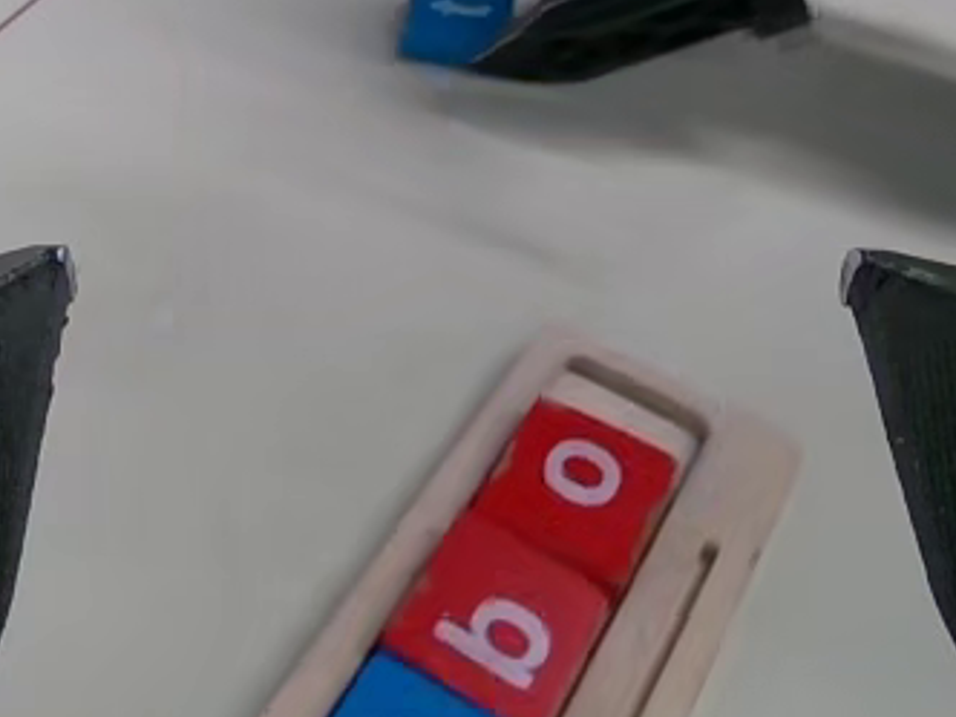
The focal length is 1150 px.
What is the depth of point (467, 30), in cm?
30.8
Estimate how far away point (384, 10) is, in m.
0.317
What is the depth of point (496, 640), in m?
0.195
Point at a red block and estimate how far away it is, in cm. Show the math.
Location: (493, 620)
Edges: (421, 574), (578, 672)
Size in pixels = sqrt((578 - 421)^2 + (672 - 574)^2) = 185 px
True size: about 3.1 cm
Depth = focal length * true size / size in pixels = 1150 * 3.1 / 185 = 19.3 cm
